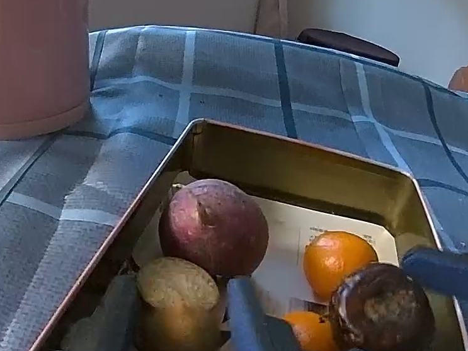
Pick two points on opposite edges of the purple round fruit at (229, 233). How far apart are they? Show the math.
Real size ≈ 4.9 cm
Edges: (165, 204), (266, 250)
Size in pixels = sqrt((266 - 165)^2 + (250 - 204)^2) = 111 px
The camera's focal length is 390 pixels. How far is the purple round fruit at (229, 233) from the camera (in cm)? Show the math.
Depth = focal length * real size / size in pixels = 390 * 4.9 / 111 = 17.2 cm
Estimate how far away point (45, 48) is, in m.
0.276
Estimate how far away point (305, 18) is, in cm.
241.2
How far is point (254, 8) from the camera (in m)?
2.267
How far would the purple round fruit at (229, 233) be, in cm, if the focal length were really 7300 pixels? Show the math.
Depth = focal length * real size / size in pixels = 7300 * 4.9 / 111 = 322.3 cm
